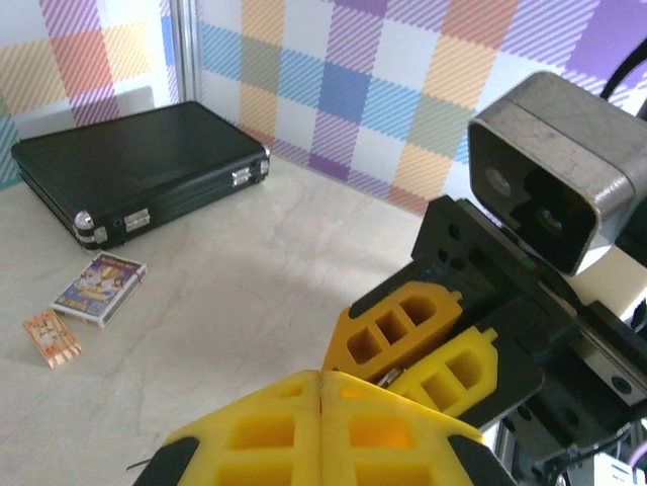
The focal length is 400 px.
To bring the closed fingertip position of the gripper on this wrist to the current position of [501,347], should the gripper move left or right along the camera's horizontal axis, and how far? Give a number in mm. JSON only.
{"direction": "right", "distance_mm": 57}

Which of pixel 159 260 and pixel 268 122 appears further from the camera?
pixel 268 122

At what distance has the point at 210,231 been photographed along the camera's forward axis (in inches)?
21.94

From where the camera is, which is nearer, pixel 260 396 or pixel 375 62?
pixel 260 396

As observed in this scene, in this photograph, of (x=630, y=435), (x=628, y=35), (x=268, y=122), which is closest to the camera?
(x=630, y=435)

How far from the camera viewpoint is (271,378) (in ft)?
1.344

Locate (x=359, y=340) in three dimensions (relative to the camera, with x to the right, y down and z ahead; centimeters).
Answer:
(1.5, 3.4, 14.1)

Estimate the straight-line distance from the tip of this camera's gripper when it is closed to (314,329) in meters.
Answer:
0.375

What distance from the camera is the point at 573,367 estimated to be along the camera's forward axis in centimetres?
14.3

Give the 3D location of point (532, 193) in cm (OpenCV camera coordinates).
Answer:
(5.7, -1.3, 10.5)

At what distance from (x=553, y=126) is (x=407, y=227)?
1.797ft

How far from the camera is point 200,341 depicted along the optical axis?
0.428m

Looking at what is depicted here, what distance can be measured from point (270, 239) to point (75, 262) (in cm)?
24.6

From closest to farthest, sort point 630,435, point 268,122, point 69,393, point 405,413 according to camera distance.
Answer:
point 405,413
point 69,393
point 630,435
point 268,122

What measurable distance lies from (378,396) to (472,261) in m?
0.089

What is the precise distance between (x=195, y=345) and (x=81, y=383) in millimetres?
109

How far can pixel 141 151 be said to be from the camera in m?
0.561

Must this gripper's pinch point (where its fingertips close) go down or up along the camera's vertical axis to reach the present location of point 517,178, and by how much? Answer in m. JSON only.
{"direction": "up", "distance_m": 0.053}

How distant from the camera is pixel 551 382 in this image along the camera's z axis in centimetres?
14.4

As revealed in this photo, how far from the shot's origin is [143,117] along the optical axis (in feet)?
2.066

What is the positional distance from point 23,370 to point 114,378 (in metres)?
0.085

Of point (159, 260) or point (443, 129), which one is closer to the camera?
point (159, 260)

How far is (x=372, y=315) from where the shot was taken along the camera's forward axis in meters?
0.140

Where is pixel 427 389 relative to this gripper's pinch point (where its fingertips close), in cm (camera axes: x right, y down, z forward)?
(3.4, 1.2, 3.5)

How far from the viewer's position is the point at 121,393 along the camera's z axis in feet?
1.228

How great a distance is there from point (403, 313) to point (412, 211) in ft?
2.105

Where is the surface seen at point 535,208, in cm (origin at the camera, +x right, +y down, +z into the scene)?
(6.0, -1.0, 10.9)
